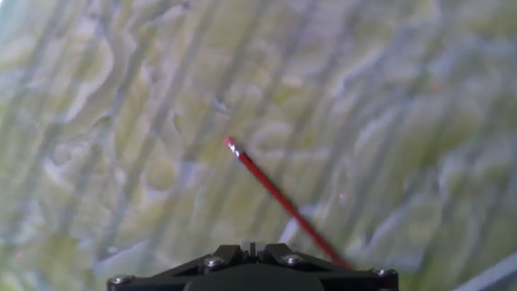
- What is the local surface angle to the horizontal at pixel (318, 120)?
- about 0 degrees
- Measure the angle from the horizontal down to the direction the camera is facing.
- about 86 degrees
